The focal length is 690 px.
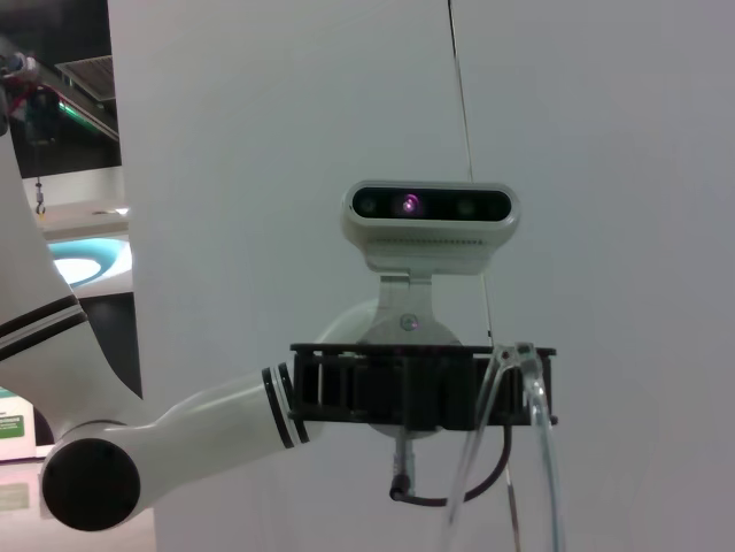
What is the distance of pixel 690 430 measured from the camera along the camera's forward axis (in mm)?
740

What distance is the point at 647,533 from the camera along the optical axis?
734mm

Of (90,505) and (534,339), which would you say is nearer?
(90,505)

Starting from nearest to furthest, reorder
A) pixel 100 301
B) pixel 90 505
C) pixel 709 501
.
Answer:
pixel 90 505, pixel 709 501, pixel 100 301

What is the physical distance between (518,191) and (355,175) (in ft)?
0.60

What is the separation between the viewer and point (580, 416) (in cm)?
74.8

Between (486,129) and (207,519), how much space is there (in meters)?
0.53

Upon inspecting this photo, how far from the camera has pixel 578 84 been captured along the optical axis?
0.77m

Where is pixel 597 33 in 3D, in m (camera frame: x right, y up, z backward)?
(0.244, 0.267, -0.771)

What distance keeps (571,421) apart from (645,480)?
3.78 inches

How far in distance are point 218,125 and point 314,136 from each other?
0.368ft

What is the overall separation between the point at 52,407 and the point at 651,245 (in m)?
0.60

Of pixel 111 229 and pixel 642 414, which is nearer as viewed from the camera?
pixel 642 414

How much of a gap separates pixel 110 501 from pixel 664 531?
57.6 centimetres

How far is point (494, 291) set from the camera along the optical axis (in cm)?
76.4

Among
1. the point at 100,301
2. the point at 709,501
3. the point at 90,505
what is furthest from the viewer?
the point at 100,301

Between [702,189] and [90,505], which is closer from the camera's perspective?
[90,505]

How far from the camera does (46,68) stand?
14.872 ft

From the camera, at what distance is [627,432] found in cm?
74.4

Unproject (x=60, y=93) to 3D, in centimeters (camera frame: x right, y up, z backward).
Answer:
(-208.4, 121.3, -464.3)

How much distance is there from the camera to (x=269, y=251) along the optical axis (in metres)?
0.79

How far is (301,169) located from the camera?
31.10 inches

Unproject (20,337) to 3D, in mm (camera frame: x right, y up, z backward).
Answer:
(-219, -37, -433)
